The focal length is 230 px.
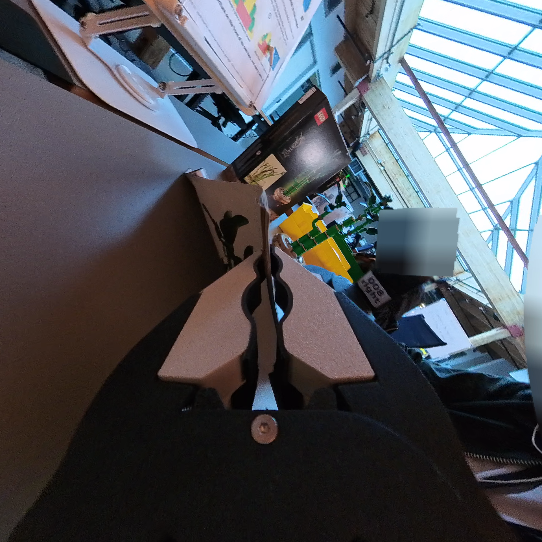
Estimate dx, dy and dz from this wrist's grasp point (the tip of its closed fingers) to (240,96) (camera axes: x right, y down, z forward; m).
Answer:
(-0.051, -0.276, 0.226)

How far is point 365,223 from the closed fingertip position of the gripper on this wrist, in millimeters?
443

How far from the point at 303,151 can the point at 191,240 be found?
36.1cm

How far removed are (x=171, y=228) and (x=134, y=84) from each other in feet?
0.907

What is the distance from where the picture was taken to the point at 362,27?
15.732 ft

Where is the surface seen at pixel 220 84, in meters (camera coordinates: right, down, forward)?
(-0.081, -0.300, 0.366)

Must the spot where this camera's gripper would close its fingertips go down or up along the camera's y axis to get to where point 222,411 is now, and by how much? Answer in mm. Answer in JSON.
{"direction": "down", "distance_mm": 47}

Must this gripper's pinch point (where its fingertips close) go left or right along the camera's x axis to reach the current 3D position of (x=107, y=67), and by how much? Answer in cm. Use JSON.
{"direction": "left", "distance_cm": 24.1}

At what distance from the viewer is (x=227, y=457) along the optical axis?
1.81 inches

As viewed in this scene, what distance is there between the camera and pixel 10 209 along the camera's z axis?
14.9cm

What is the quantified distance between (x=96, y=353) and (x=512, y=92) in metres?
7.609

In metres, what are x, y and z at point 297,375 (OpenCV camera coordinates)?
(0.008, 0.032, 0.070)

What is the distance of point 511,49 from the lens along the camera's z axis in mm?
4050

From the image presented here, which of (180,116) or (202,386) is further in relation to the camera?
(180,116)

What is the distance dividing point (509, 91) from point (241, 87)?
726.6cm

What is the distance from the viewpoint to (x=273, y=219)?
66.8 cm

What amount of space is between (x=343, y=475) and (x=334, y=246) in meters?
0.856

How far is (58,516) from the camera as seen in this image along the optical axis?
4.0 cm

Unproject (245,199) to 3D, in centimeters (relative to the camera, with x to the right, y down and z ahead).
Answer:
(-1.7, -4.7, 15.0)

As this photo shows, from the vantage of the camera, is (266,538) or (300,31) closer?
(266,538)

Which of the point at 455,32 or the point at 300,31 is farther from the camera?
the point at 455,32

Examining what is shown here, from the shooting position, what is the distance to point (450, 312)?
340.2 centimetres

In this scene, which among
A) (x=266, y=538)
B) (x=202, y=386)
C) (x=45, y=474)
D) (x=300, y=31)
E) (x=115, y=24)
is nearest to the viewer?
(x=266, y=538)

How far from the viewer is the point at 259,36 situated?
14.14 inches

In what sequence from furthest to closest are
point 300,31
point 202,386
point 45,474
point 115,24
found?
point 300,31
point 115,24
point 45,474
point 202,386

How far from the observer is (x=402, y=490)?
0.042m

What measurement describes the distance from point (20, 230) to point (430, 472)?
229mm
